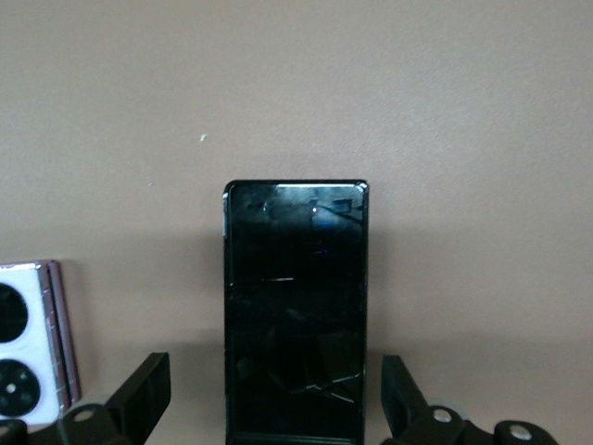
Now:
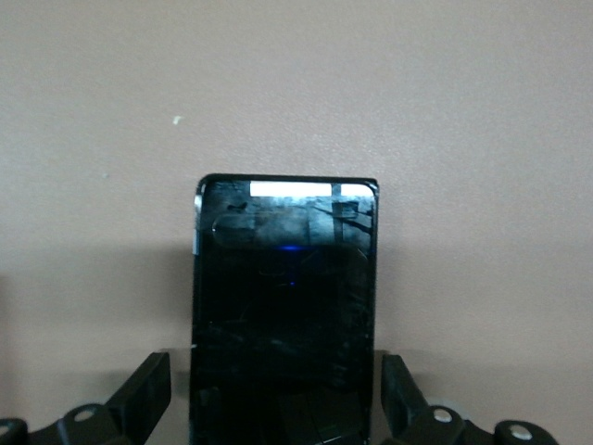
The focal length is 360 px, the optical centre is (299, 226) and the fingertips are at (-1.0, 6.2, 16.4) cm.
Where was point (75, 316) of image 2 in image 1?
[135, 292]
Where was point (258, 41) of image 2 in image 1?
[264, 68]
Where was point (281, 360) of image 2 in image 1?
[294, 325]
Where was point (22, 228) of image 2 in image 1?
[92, 227]
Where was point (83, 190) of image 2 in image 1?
[135, 196]
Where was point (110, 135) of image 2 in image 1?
[152, 152]
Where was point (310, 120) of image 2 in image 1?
[309, 131]
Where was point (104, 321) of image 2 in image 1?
[157, 296]
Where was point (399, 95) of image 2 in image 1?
[384, 106]
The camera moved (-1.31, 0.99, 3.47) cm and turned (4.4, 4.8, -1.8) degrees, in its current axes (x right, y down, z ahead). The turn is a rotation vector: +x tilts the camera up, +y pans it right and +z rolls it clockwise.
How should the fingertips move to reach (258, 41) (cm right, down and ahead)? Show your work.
Same point in image 1: (264, 68)
Lens distortion: small
Corrected for the turn = (264, 68) rotated by (-4.4, -4.8, 1.8) degrees = (239, 97)
Disparity in y = 97 - 41 = 56 px
Pixels from centre = 97 - 226 = -129 px
Depth = (focal length * move down - pixels from centre * move ahead) / disparity = (360 * 0.99 - (-129) * 3.47) / 56 = (356.4 - (-447.63)) / 56 = 804.03 / 56 = 14.4 cm
Right of the camera = (x - centre x) * depth / focal length = (258 - 299) * 14.4 / 360 = -1.6 cm
Down from the camera = (y - centre y) * depth / focal length = (41 - 226) * 14.4 / 360 = -7.4 cm
From the fingertips = (right, down, depth) - fingertips = (-1.6, -7.4, 14.4) - (-1.0, 6.2, 16.4) = (-0.6, -13.6, -2.0) cm
Between the fingers? no
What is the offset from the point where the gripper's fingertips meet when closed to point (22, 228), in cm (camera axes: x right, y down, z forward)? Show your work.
Same point in image 1: (92, 227)
Lens distortion: small
Corrected for the turn = (92, 227) rotated by (-4.4, -4.8, 1.8) degrees = (49, 248)
Disparity in x = 49 - 22 = 27 px
Pixels from centre = 49 - 299 = -250 px
Depth = (focal length * move right - pixels from centre * move ahead) / disparity = (360 * (-1.31) - (-250) * 3.47) / 27 = (-471.6 - (-867.5)) / 27 = 395.9 / 27 = 14.7 cm
Right of the camera = (x - centre x) * depth / focal length = (22 - 299) * 14.7 / 360 = -11.3 cm
Down from the camera = (y - centre y) * depth / focal length = (228 - 226) * 14.7 / 360 = 0.1 cm
From the fingertips = (right, down, depth) - fingertips = (-11.3, 0.1, 14.7) - (-1.0, 6.2, 16.4) = (-10.3, -6.1, -1.7) cm
Between the fingers? no
